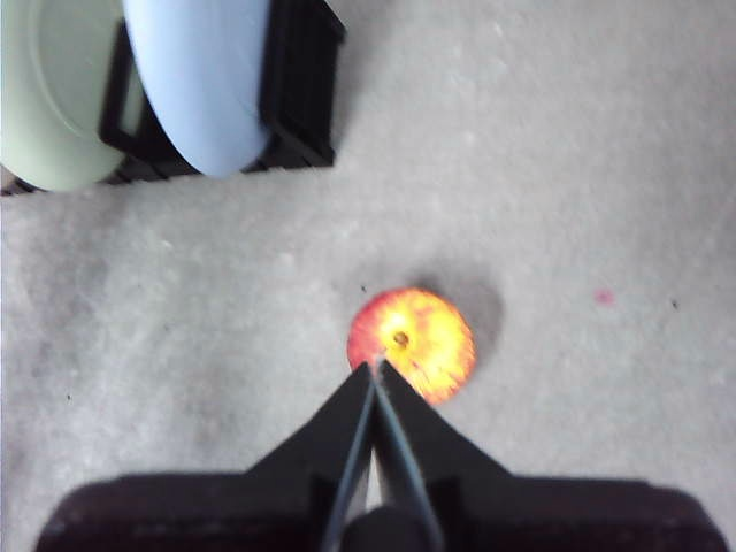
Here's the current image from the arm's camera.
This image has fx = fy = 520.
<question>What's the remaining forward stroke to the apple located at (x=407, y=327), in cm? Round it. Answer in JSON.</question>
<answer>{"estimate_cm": 15}</answer>
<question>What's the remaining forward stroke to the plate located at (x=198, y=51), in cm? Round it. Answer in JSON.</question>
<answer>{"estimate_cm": 19}</answer>
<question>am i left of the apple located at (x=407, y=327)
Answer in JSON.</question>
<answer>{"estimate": true}</answer>
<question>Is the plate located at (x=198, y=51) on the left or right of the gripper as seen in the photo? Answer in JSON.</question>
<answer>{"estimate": "left"}</answer>
